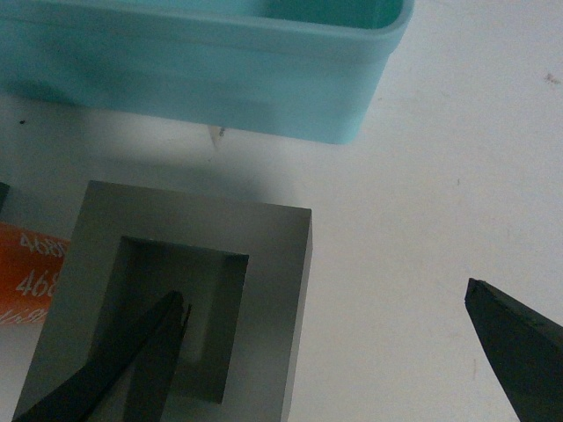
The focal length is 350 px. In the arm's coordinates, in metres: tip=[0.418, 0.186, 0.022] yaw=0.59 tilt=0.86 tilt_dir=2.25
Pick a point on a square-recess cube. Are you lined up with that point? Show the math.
Square-recess cube: at (264, 255)
Spot straight below the gripper: (310, 302)
Gap right in the picture: about -0.016 m
Gap up in the picture: about 0.014 m
Picture right, in the arm's axes = (cos(yaw), sin(yaw)) = (cos(0.59), sin(0.59)) = (0.831, 0.556)
Picture up, in the arm's axes = (-sin(yaw), cos(yaw)) = (-0.556, 0.831)
Move = gap right * picture right + gap up * picture up = -0.016 * (0.831, 0.556) + 0.014 * (-0.556, 0.831) = (-0.021, 0.003) m
New position = tip + move = (0.418, 0.186) + (-0.021, 0.003) = (0.397, 0.189) m
Distance to move = sqrt((-0.021)^2 + 0.003^2) = 0.021 m
Lined up (within 0.02 m)? 0.021 >= 0.02, so no
